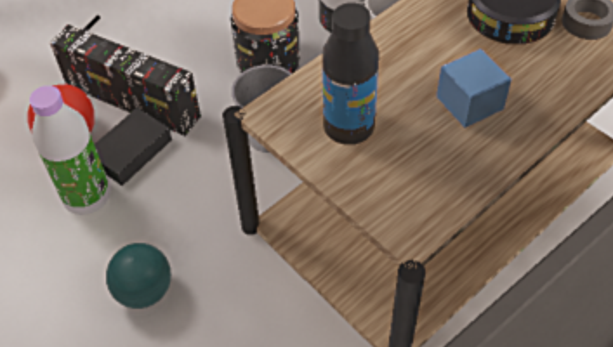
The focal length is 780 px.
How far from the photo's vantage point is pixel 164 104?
3.008 ft

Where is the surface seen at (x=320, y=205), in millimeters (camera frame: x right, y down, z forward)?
(15, 35, 876)

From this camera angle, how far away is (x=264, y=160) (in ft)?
3.042

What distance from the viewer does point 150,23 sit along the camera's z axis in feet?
3.512

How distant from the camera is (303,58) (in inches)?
40.29

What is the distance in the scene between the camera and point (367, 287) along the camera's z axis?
0.817m

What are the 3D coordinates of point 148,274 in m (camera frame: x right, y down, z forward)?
(-0.157, 0.100, 0.775)

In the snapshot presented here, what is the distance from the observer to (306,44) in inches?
40.87

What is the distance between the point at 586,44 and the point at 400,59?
7.02 inches

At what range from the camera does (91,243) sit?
0.866m

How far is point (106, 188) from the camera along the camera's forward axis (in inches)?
35.03

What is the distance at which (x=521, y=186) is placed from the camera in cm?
88.5

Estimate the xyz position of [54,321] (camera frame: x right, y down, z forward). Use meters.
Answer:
(-0.261, 0.153, 0.813)
